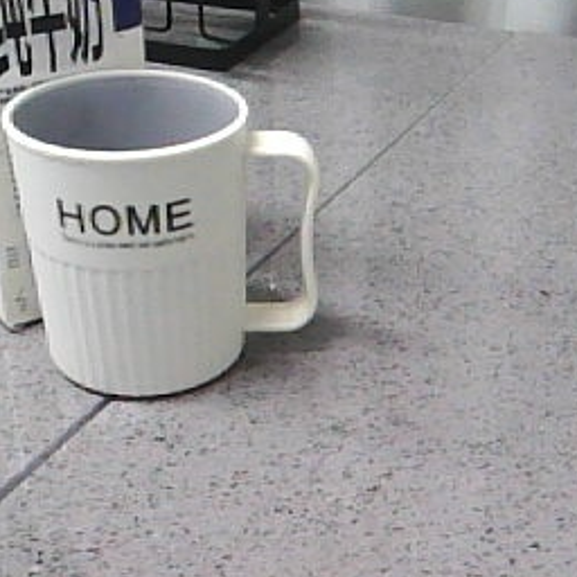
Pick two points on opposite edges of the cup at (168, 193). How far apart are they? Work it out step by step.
Physical size ≈ 11.9 cm
Edges: (143, 64), (207, 382)
Size in pixels = √((207 - 143)² + (382 - 64)²) = 324 px
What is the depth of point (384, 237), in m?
0.517
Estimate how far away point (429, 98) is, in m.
0.665
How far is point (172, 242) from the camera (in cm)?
37.2
